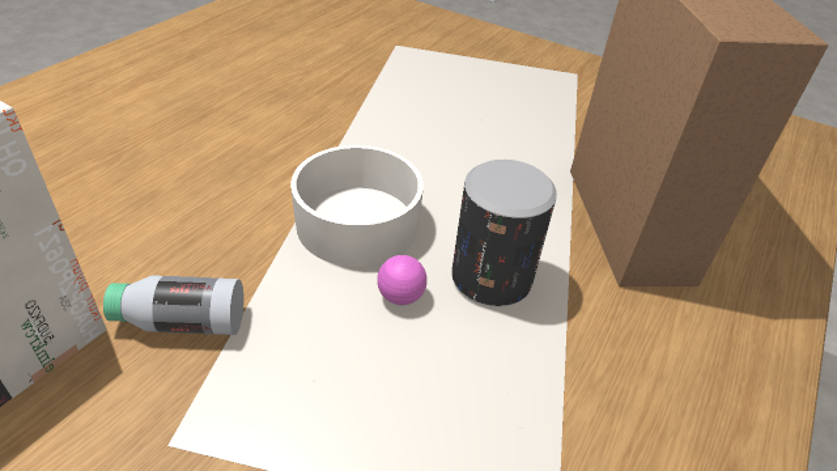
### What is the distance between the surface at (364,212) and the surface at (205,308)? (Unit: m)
around 0.200 m

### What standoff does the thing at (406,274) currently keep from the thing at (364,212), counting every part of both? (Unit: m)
around 0.022 m

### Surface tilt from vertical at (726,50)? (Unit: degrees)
around 0 deg

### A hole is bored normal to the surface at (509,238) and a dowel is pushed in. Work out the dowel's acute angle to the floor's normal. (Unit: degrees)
around 90 deg

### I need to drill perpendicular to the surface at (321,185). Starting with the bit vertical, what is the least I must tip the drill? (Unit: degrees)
around 88 deg

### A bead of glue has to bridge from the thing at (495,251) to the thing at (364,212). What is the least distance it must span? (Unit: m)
around 0.045 m

